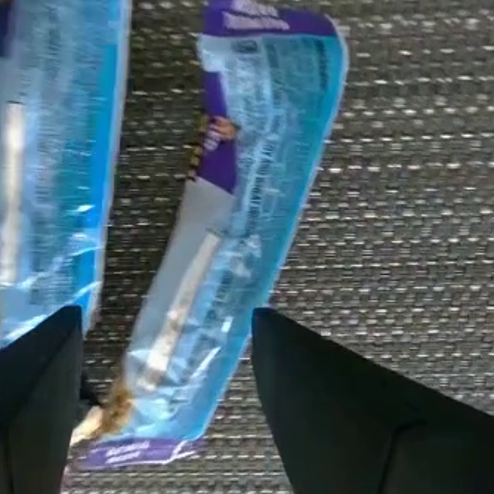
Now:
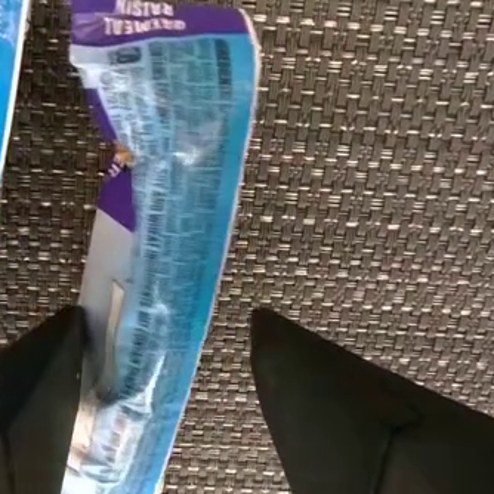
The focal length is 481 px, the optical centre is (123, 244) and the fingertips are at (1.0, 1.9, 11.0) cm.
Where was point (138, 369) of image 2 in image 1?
[221, 302]
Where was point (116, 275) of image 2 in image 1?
[214, 227]
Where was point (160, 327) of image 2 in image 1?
[247, 269]
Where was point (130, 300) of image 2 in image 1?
[225, 248]
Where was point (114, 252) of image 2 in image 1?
[210, 206]
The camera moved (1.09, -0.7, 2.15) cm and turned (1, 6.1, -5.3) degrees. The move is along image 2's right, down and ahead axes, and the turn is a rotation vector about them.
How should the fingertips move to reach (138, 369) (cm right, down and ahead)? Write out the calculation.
Match in image 1: (221, 302)
Lens distortion: small
Without the rotation = (221, 302) rotated by (-1, -6.1, 5.3) degrees = (163, 316)
Parallax in y = 316 - 369 = -53 px
Pixels from centre = 316 - 244 = 72 px
Depth = (focal length * move down - pixels from centre * move ahead) / parallax = (481 * (-0.7) - 72 * 2.15) / (-53) = (-336.7 - 154.8) / (-53) = -491.5 / (-53) = 9.3 cm
Right of the camera = (x - centre x) * depth / focal length = (138 - 123) * 9.3 / 481 = 0.3 cm
Down from the camera = (y - centre y) * depth / focal length = (369 - 244) * 9.3 / 481 = 2.4 cm
Offset = (right, down, depth) - fingertips = (0.3, 2.4, 9.3) - (1.0, 1.9, 11.0) = (-0.7, 0.5, -1.7) cm
Between the fingers? yes
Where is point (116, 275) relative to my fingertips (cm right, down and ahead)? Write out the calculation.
Match in image 1: (214, 227)
Lens distortion: small
Without the rotation = (214, 227) rotated by (-1, -6.1, 5.3) degrees = (163, 242)
Parallax in x = 163 - 116 = 47 px
Pixels from centre = 163 - 123 = 40 px
Depth = (focal length * move right - pixels from centre * move ahead) / parallax = (481 * 1.09 - 40 * 2.15) / 47 = (524.29 - 86) / 47 = 438.29 / 47 = 9.3 cm
Right of the camera = (x - centre x) * depth / focal length = (116 - 123) * 9.3 / 481 = -0.1 cm
Down from the camera = (y - centre y) * depth / focal length = (275 - 244) * 9.3 / 481 = 0.6 cm
Offset = (right, down, depth) - fingertips = (-0.1, 0.6, 9.3) - (1.0, 1.9, 11.0) = (-1.1, -1.3, -1.7) cm
Between the fingers? maybe
